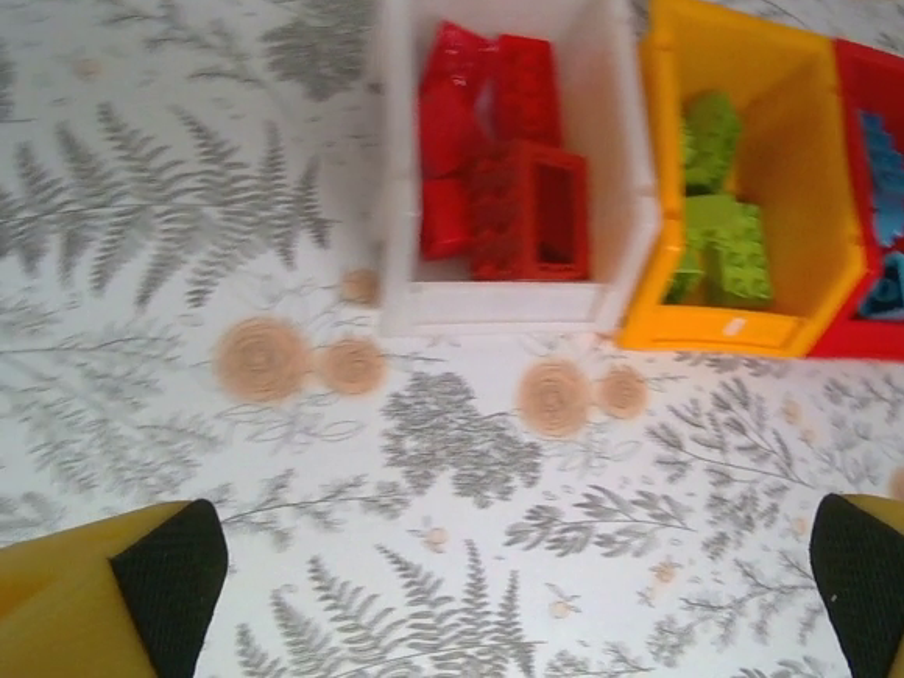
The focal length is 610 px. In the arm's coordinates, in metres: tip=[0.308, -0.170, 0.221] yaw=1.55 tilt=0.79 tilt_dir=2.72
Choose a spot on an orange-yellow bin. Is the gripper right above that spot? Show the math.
Orange-yellow bin: at (773, 69)
Going straight down, the gripper lands at: (350, 487)
Offset right in the picture ≈ 0.224 m
Offset up in the picture ≈ 0.233 m
Picture right, in the arm's axes = (cos(yaw), sin(yaw)) = (cos(1.55), sin(1.55)) = (0.021, 1.000)
Picture up, in the arm's axes = (-sin(yaw), cos(yaw)) = (-1.000, 0.021)
Move = offset right * picture right + offset up * picture up = 0.224 * (0.021, 1.000) + 0.233 * (-1.000, 0.021) = (-0.228, 0.229) m
New position = tip + move = (0.308, -0.170) + (-0.228, 0.229) = (0.080, 0.059) m
Distance to move = sqrt((-0.228)^2 + 0.229^2) = 0.323 m
Lined up (within 0.02 m)? 0.323 >= 0.02, so no
